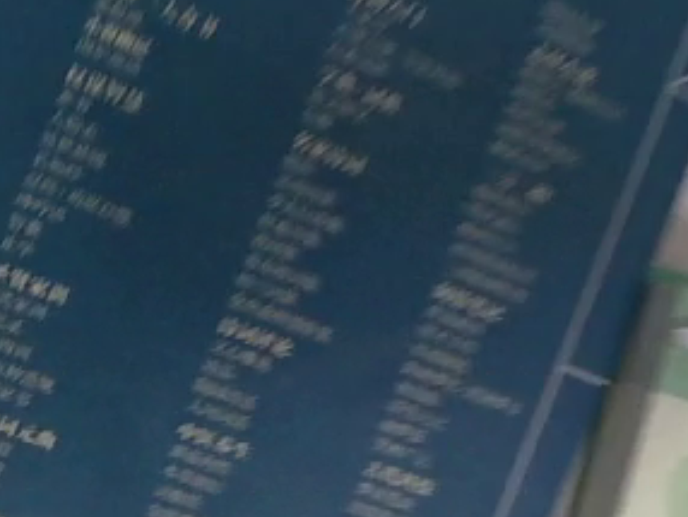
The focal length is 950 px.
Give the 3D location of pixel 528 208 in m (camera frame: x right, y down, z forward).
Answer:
(0.029, -0.008, 0.150)

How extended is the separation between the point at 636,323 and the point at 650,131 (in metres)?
0.031

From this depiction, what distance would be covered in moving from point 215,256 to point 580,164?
59mm

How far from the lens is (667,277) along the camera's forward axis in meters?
0.156

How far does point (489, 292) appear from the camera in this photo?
0.149 meters

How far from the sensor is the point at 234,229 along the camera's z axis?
145mm

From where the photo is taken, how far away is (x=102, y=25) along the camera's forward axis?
5.70 inches

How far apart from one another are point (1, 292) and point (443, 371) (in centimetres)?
6.7

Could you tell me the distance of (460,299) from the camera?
149 mm

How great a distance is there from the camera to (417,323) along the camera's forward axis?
0.485ft

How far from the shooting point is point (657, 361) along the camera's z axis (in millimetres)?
146

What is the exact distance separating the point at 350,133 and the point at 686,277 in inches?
2.46

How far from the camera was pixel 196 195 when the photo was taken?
14.5 centimetres

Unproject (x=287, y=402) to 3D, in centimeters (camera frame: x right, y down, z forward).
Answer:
(-0.8, 2.2, 14.5)

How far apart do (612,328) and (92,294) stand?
0.267 ft

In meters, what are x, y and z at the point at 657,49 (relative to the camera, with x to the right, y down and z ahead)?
(0.051, -0.034, 0.155)

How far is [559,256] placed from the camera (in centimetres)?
15.1

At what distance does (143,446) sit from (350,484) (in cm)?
3.2
